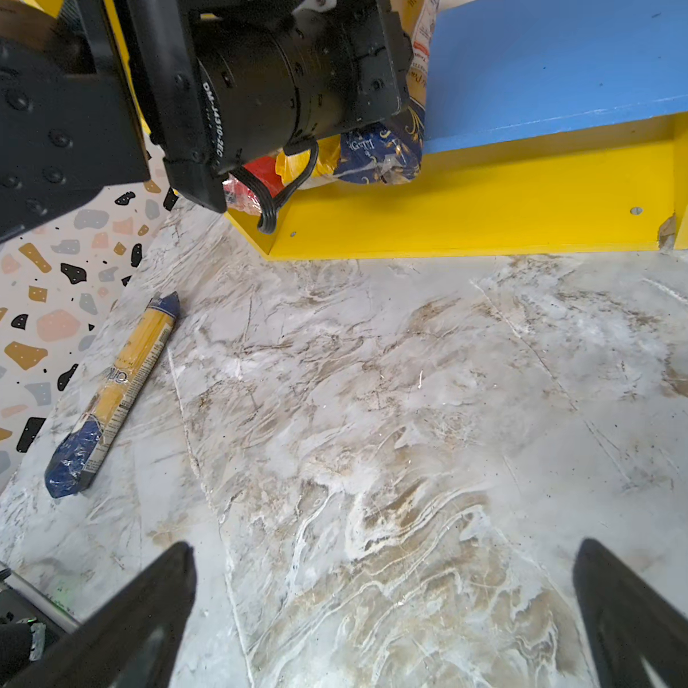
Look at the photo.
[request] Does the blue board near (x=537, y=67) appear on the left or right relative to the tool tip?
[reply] Right.
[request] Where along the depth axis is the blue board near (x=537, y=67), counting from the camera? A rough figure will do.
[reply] 31 centimetres.
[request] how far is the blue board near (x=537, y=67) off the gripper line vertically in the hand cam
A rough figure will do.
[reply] Up 13 centimetres.
